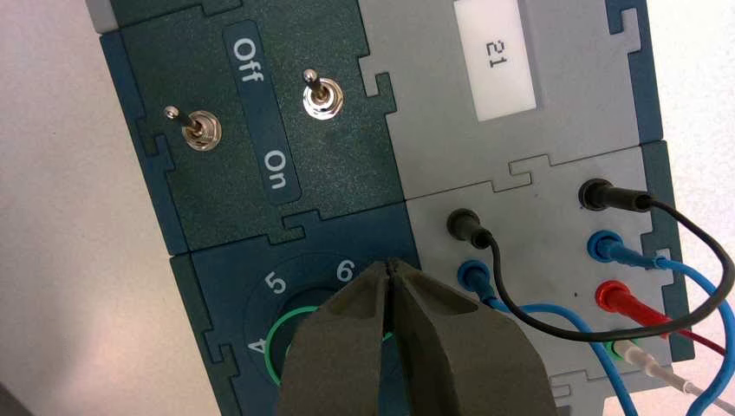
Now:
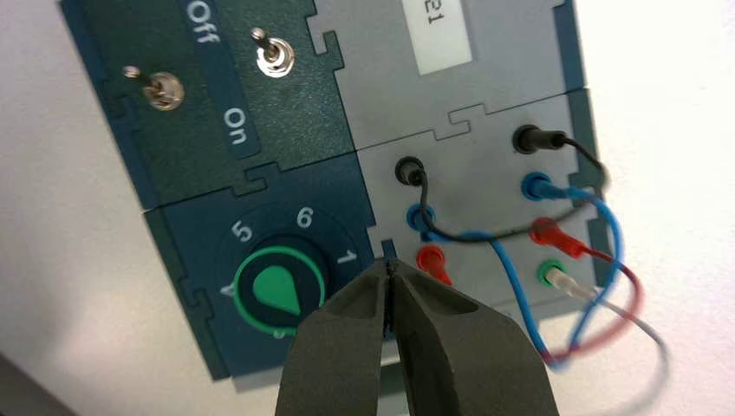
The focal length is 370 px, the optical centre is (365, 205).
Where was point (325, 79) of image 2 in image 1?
[375, 123]
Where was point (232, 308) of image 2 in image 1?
[260, 367]
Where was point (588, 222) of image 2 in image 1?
[662, 287]
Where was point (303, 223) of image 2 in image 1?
[343, 277]
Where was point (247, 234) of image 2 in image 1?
[281, 286]
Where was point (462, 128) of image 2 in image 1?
[523, 180]
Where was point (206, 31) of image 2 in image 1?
[251, 70]
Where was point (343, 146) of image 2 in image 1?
[391, 195]
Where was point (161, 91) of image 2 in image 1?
[199, 131]
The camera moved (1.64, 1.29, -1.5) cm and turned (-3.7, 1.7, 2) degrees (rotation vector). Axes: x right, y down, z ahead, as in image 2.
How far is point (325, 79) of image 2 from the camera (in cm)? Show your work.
Match in image 1: (375, 123)
Lens distortion: small
With the camera's turn undone = (375, 123) rotated by (3.7, -1.7, -2) degrees = (361, 97)
Shift in x = 361 - 325 = 36 px
Pixels from centre = 361 - 365 = -4 px
Depth = (focal length × move right - pixels from centre × move ahead) / shift = (370 × 1.64 - (-4) × (-1.5)) / 36 = (606.8 - 6) / 36 = 600.8 / 36 = 16.7 cm
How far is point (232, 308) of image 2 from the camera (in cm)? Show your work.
Match in image 1: (260, 367)
Lens distortion: small
With the camera's turn undone = (260, 367) rotated by (3.7, -1.7, -2) degrees = (256, 344)
Shift in y = 344 - 308 = 36 px
Pixels from centre = 344 - 205 = 139 px
Depth = (focal length × move down - pixels from centre × move ahead) / shift = (370 × 1.29 - 139 × (-1.5)) / 36 = (477.3 - (-208.5)) / 36 = 685.8 / 36 = 19.0 cm
